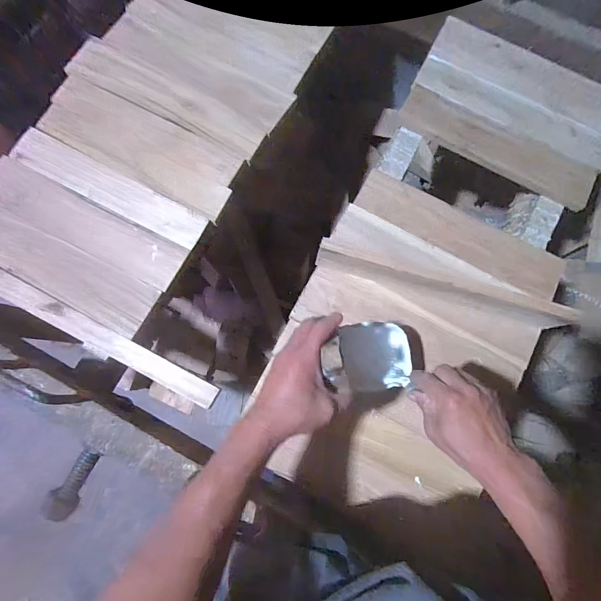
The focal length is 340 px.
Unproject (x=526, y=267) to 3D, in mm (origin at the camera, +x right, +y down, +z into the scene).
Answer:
(417, -61, 621)

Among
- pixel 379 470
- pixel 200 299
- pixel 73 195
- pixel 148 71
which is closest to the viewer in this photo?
pixel 379 470

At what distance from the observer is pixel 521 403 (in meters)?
1.140

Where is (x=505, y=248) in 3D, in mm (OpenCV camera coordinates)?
(384, -97, 631)

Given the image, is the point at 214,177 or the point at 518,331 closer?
the point at 518,331

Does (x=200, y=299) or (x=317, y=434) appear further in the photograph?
(x=200, y=299)

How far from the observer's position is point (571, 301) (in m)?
1.072

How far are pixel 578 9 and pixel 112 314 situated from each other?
1050 mm

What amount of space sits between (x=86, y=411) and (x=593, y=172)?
3.275 ft

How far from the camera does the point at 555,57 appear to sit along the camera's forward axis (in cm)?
70.6

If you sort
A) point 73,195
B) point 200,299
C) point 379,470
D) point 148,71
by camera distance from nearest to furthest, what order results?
point 379,470 → point 73,195 → point 148,71 → point 200,299

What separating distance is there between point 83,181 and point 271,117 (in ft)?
1.257

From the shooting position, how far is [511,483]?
0.335 m

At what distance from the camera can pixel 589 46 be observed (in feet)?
2.218

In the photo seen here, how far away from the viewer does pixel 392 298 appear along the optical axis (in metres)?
0.596

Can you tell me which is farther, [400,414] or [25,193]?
[25,193]

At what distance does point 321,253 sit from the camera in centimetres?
54.7

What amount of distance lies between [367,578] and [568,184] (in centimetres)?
76.8

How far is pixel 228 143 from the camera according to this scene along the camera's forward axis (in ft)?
2.152

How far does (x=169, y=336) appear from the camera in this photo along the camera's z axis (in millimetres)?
1230

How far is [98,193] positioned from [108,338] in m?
0.279

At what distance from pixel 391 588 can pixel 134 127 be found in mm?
816

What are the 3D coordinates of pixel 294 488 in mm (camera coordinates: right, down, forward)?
(-9, 298, 532)
